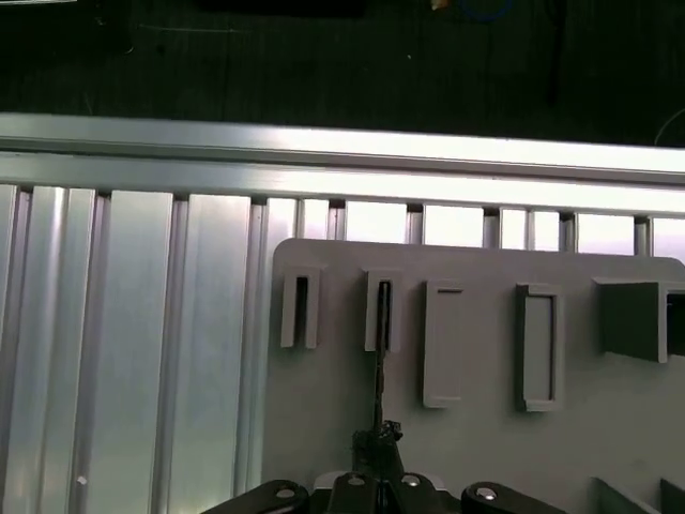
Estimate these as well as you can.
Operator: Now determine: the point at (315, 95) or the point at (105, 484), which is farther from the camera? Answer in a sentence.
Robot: The point at (315, 95) is more distant.
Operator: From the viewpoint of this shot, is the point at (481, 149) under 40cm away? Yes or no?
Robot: yes
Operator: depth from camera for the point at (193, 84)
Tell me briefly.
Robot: Looks like 102.9cm.
